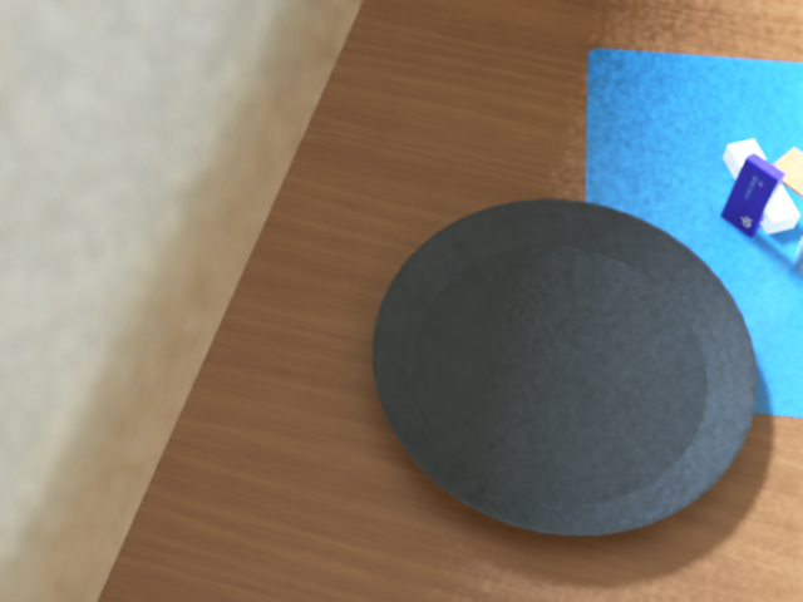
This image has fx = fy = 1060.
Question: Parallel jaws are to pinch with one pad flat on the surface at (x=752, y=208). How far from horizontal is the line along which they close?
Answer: 0°

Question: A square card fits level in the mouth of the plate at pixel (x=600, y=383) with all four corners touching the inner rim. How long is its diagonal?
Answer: 26.4cm

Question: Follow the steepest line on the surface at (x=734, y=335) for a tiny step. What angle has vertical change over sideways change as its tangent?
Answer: 40°

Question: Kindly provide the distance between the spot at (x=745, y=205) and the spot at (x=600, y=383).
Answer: 18.6cm

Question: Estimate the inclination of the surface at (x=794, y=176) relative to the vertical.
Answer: 90°

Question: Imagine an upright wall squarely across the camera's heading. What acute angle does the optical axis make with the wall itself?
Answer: 32°

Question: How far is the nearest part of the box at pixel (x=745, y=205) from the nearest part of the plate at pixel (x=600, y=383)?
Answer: 6.0cm

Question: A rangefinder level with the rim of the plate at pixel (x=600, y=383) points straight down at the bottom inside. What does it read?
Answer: 2.1cm

